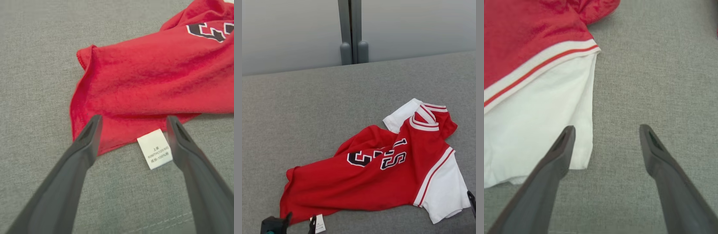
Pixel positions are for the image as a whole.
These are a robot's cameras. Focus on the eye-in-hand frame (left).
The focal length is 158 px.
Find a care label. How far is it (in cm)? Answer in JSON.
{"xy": [154, 152], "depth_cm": 15.2}
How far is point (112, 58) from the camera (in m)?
0.156
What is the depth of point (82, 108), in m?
0.160
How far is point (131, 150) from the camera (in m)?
0.158
